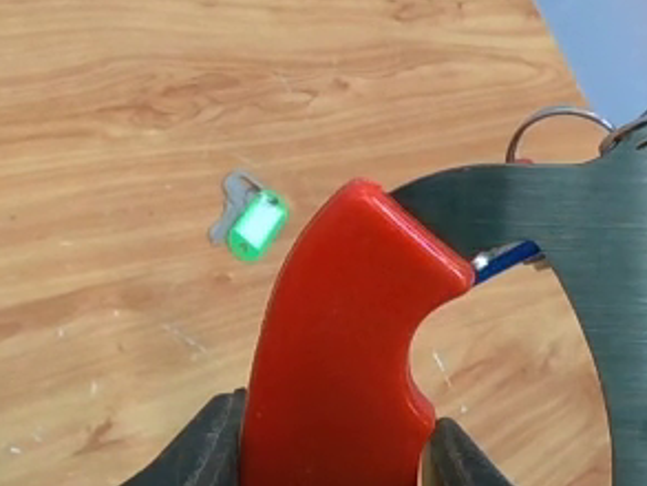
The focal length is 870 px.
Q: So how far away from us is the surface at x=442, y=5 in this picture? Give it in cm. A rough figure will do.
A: 68 centimeters or so.
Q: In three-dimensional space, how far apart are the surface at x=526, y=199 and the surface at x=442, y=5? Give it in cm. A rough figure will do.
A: My estimate is 61 centimeters.
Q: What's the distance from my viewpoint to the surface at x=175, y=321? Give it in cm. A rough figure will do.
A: Somewhere near 43 centimeters.
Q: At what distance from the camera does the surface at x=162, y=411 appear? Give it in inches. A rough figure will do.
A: It's roughly 16 inches from the lens.
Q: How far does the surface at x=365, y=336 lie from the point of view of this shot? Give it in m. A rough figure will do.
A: Its depth is about 0.11 meters.
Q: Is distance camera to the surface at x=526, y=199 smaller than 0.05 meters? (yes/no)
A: no
